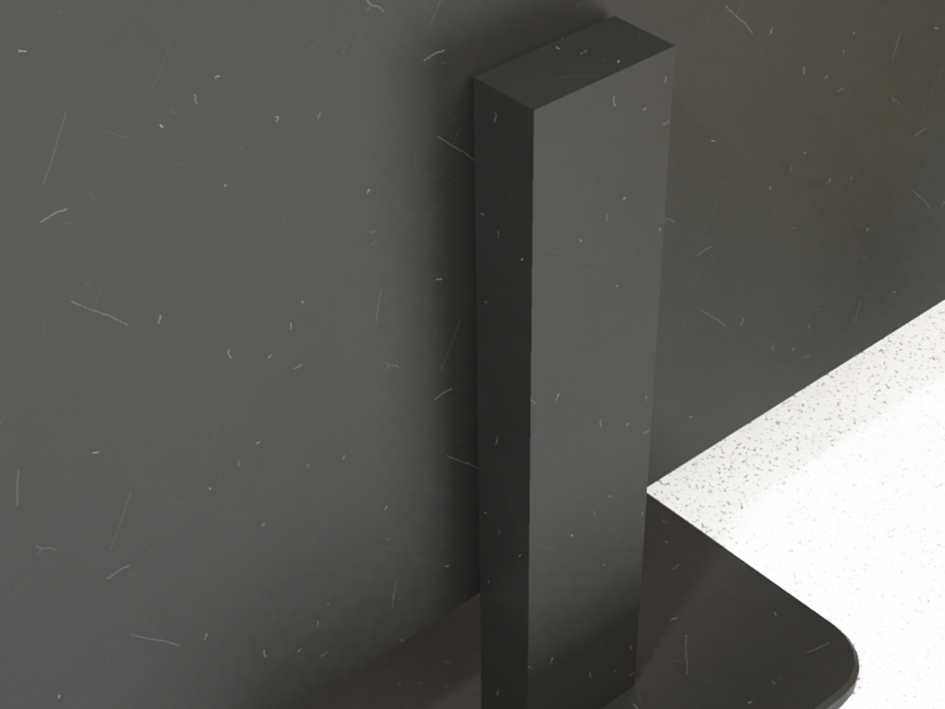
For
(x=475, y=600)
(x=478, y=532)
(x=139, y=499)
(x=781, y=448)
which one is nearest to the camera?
(x=139, y=499)

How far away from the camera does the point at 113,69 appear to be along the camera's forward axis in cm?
42.5

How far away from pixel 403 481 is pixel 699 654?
0.180 metres

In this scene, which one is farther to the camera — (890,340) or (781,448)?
(890,340)

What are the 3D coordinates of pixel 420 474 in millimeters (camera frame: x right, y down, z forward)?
(-17, 38, 578)

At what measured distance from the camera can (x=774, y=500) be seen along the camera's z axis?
78.0cm

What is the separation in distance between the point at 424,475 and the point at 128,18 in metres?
0.208

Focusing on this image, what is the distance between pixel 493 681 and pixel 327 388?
0.170 meters

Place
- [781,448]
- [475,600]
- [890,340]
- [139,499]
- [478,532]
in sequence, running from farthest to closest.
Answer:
1. [890,340]
2. [781,448]
3. [475,600]
4. [478,532]
5. [139,499]

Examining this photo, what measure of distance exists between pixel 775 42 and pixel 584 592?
0.198m

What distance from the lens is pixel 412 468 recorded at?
0.574 meters

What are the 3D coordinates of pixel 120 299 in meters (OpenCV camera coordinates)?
(-0.089, -0.014, 0.460)

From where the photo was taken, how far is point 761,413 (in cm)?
70.8

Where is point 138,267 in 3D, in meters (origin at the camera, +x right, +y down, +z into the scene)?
(-0.085, -0.022, 0.459)

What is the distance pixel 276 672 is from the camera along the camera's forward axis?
57.6 cm

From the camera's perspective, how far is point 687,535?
74.9 centimetres

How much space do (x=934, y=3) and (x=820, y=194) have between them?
0.259 ft

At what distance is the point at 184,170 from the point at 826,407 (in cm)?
44.8

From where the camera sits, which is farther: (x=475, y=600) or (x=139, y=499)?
(x=475, y=600)

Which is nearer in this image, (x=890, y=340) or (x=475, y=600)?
(x=475, y=600)

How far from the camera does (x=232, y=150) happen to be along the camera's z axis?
46.2 cm

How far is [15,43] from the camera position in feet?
1.326

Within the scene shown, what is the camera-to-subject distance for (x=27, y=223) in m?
0.429
